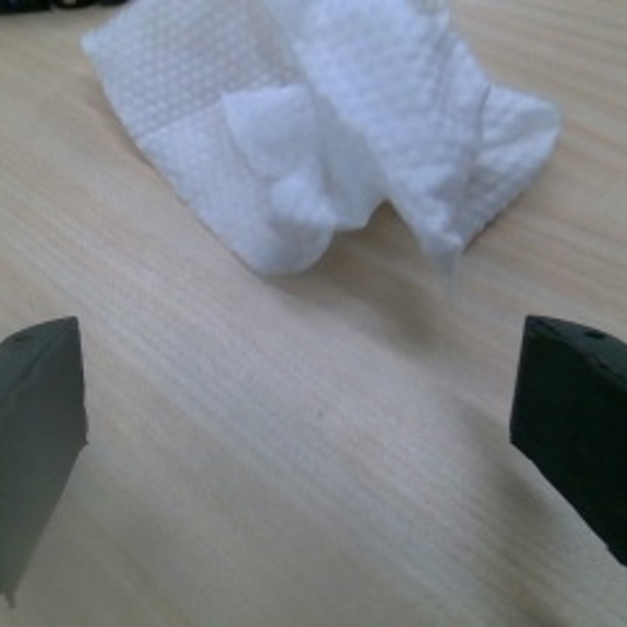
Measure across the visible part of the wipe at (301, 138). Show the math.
True size ≈ 11.4 cm
Edges: (131, 138), (557, 138)
Size in the image = 557 − 131 = 426 px
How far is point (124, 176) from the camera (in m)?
0.165
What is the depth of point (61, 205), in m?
0.163
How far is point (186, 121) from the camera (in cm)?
16.6
